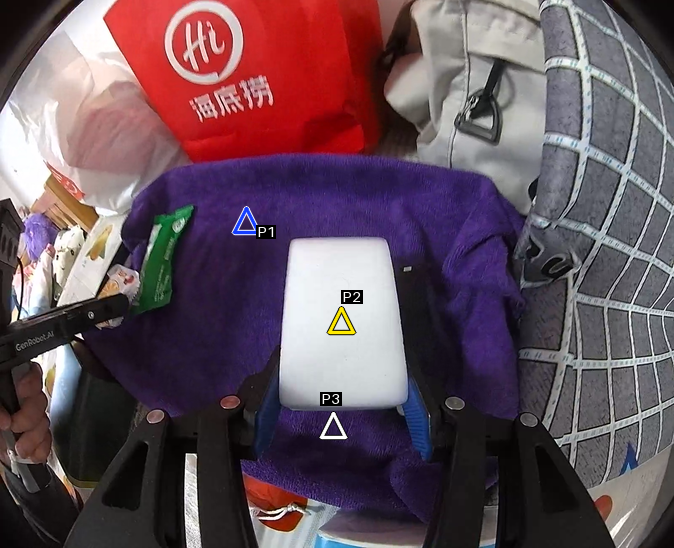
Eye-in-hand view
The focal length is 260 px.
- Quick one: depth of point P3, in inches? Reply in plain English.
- 5 inches or so.
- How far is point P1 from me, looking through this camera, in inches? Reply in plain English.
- Maybe 8 inches.
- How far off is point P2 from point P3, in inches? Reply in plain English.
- It comes to 3 inches.
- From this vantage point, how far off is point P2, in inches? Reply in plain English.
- Its depth is about 4 inches.
